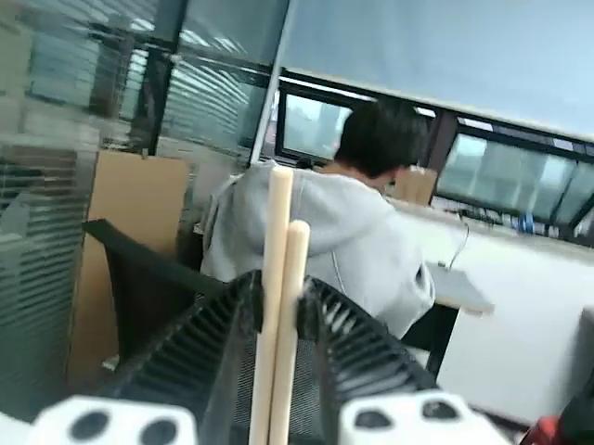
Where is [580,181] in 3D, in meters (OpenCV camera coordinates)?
(1.170, -0.134, 1.719)

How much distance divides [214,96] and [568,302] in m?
1.621

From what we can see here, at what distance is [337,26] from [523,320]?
1.468 meters

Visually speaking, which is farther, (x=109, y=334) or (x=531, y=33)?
(x=531, y=33)

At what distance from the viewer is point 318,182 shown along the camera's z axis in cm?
76.8

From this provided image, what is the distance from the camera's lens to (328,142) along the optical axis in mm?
1848

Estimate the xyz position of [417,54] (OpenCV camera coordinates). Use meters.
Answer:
(0.512, -0.659, 1.742)

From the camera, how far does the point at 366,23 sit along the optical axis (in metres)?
1.760

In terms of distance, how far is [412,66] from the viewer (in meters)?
1.750

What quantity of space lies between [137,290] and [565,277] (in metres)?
1.738

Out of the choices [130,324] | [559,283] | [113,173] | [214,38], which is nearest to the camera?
[130,324]

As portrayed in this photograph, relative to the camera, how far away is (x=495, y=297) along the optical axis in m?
1.798

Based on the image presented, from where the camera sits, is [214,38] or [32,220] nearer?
[32,220]

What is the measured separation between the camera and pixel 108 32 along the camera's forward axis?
0.937 metres

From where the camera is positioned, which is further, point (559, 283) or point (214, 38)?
point (559, 283)

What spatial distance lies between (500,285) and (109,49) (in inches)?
66.01

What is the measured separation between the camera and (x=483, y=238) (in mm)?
1784

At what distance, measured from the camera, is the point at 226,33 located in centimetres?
140.8

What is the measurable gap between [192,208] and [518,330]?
144.4 centimetres

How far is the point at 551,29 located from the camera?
1.655 metres

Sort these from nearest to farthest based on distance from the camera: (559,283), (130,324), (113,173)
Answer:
1. (130,324)
2. (113,173)
3. (559,283)

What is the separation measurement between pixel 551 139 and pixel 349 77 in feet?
2.811

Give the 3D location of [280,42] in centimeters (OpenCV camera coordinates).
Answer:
(-5.1, -74.2, 182.3)
